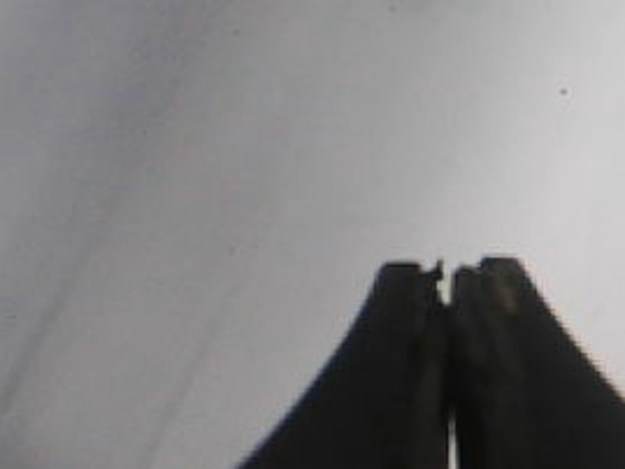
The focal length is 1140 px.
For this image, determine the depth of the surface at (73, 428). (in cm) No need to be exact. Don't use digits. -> thirty-eight centimetres
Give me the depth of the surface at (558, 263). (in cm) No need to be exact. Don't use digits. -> thirty-seven centimetres
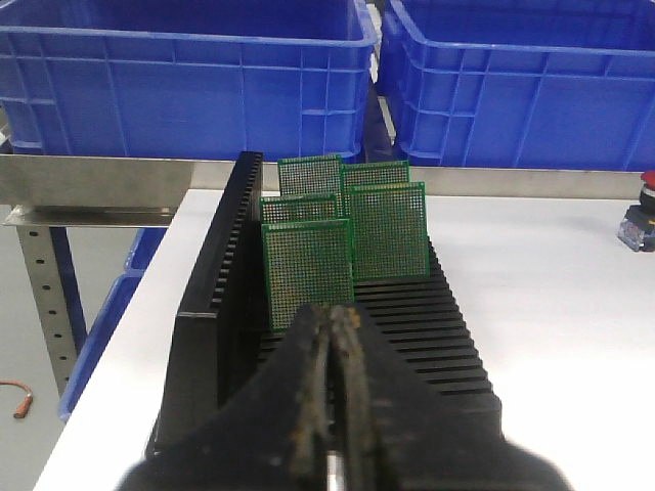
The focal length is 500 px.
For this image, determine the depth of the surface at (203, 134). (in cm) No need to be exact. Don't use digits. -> fifty-nine centimetres
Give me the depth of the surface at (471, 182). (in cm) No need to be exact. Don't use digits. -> sixty-two centimetres
